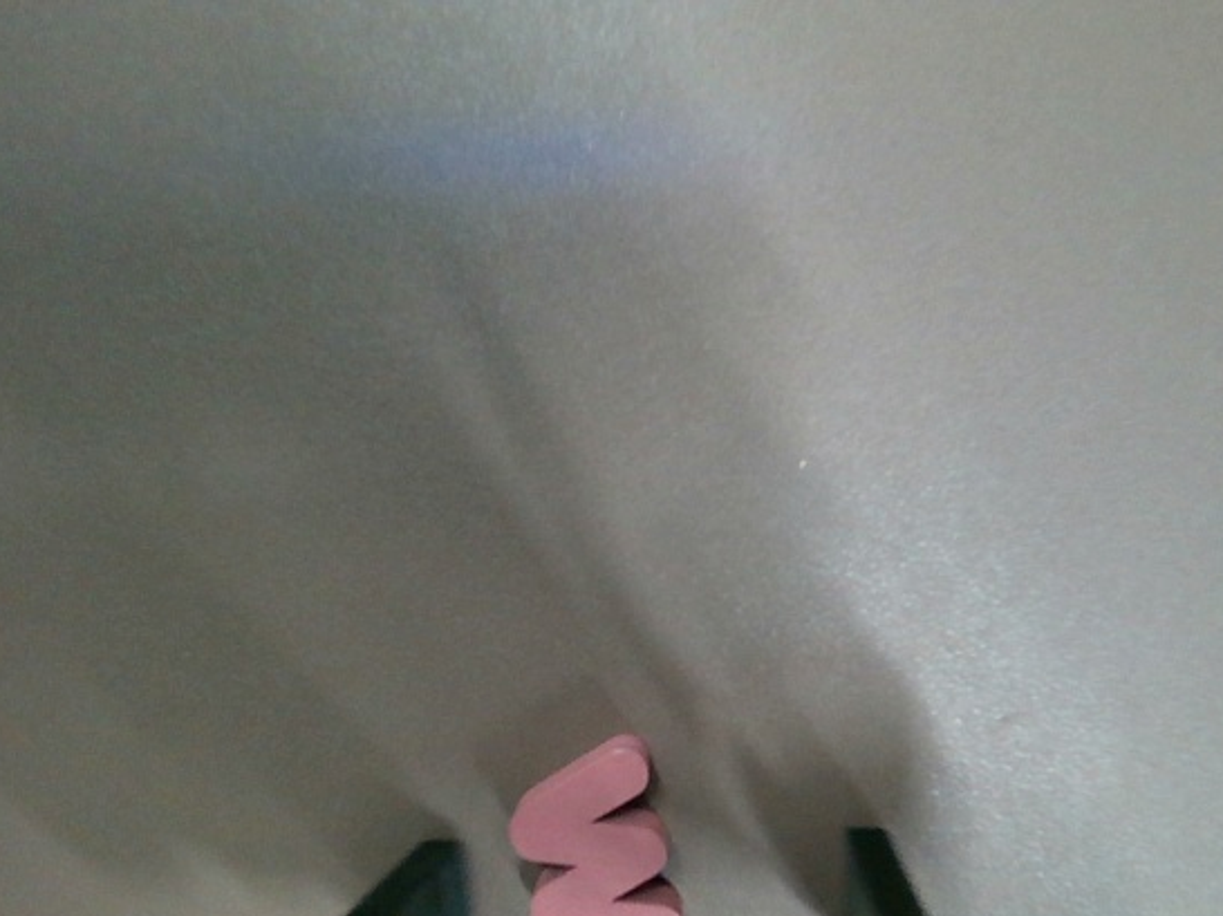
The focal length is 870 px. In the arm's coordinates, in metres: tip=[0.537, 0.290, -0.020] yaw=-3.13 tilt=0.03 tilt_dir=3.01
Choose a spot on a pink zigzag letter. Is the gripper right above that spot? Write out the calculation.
Pink zigzag letter: at (603, 896)
Going straight down, the gripper lands at: (653, 856)
Offset right in the picture ≈ -0.007 m
Offset up in the picture ≈ 0.005 m (measured in the arm's xy plane; from this camera angle, the point appears below the landing spot)
Picture right, in the arm's axes = (cos(yaw), sin(yaw)) = (cos(-3.13), sin(-3.13)) = (-1.000, -0.012)
Picture up, in the arm's axes = (-sin(yaw), cos(yaw)) = (0.012, -1.000)
Move = offset right × picture right + offset up × picture up = -0.007 × (-1.000, -0.012) + 0.005 × (0.012, -1.000) = (0.007, -0.005) m
New position = tip + move = (0.537, 0.290) + (0.007, -0.005) = (0.544, 0.285) m
Distance to move = √(0.007² + (-0.005)²) = 0.009 m
Lined up (within 0.02 m)? 0.009 < 0.02, so yes
